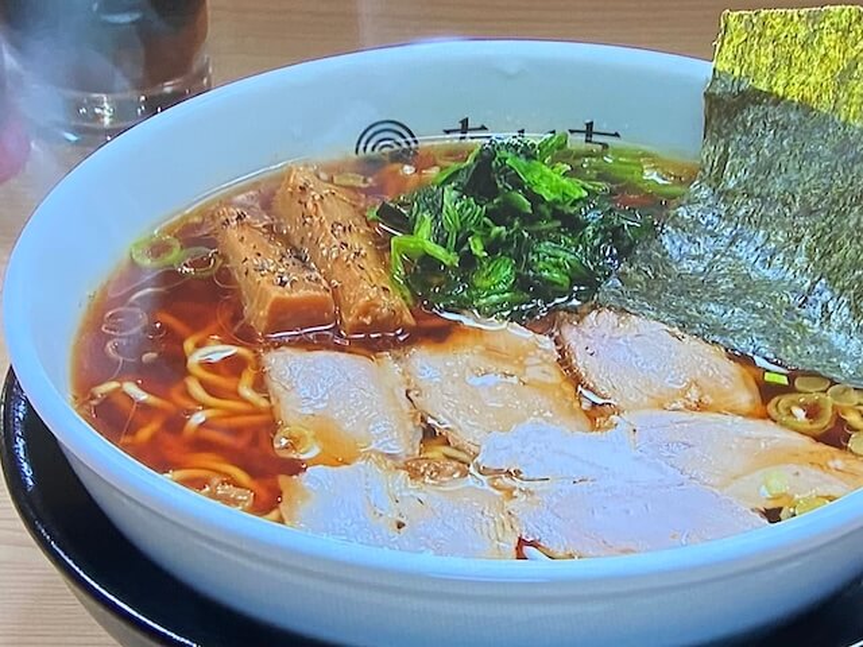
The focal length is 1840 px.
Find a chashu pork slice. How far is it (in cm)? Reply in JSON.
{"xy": [603, 494], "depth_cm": 37.2}
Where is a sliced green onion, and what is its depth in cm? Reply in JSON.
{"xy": [802, 413], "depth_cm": 41.1}
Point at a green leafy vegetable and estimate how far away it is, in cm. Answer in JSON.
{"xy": [509, 231], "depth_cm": 46.0}
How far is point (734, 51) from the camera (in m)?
0.46
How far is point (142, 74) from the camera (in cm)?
56.9
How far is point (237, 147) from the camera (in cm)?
48.1
